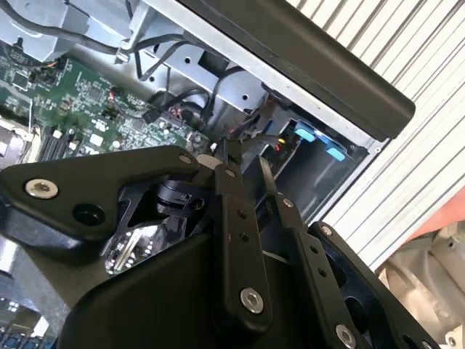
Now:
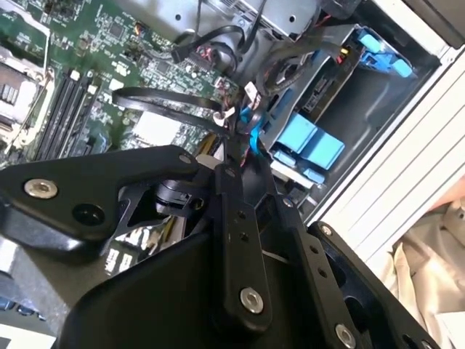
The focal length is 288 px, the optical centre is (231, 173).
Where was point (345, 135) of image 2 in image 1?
[297, 200]
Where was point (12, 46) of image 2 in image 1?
[1, 108]
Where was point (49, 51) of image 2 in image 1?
[34, 112]
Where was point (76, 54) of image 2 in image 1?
[59, 113]
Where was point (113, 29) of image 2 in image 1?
[92, 92]
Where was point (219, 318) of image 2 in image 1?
on the gripper
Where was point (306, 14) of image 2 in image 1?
[258, 93]
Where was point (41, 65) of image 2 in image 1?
[27, 125]
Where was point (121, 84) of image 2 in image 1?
[101, 138]
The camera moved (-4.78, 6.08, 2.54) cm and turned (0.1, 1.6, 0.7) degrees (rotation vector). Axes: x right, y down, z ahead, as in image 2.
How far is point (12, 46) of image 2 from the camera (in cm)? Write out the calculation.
Match in image 1: (1, 108)
Lens distortion: small
Corrected for the turn = (1, 108) rotated by (-0.1, -1.6, -0.7) degrees = (-13, 110)
Disparity in y = 110 - 46 = 64 px
Pixels from centre = 110 - 173 = -63 px
Depth = (focal length × move down - pixels from centre × move ahead) / disparity = (288 × 6.08 - (-63) × 2.54) / 64 = (1751.04 - (-160.02)) / 64 = 1911.06 / 64 = 29.9 cm
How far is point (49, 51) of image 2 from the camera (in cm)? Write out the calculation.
Match in image 1: (34, 112)
Lens distortion: small
Corrected for the turn = (34, 112) rotated by (-0.1, -1.6, -0.7) degrees = (21, 114)
Disparity in y = 114 - 51 = 63 px
Pixels from centre = 114 - 173 = -59 px
Depth = (focal length × move down - pixels from centre × move ahead) / disparity = (288 × 6.08 - (-59) × 2.54) / 63 = (1751.04 - (-149.86)) / 63 = 1900.9 / 63 = 30.2 cm
